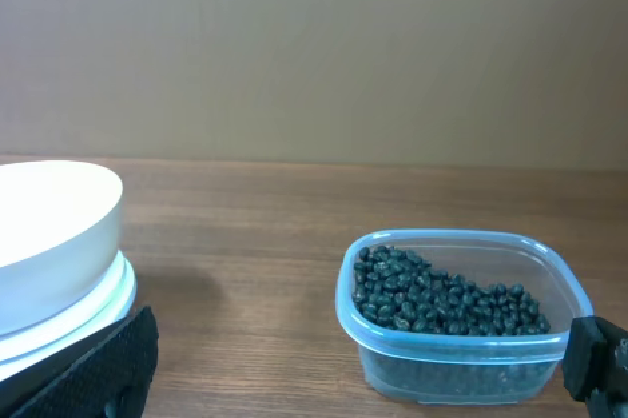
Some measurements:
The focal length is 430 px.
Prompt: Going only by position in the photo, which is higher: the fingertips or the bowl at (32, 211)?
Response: the bowl at (32, 211)

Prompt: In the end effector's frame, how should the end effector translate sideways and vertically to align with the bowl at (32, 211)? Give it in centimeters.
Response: left 28.7 cm, down 10.7 cm

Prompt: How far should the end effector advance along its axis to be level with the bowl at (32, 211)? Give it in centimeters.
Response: 24.5 cm

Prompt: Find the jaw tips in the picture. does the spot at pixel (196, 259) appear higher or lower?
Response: higher

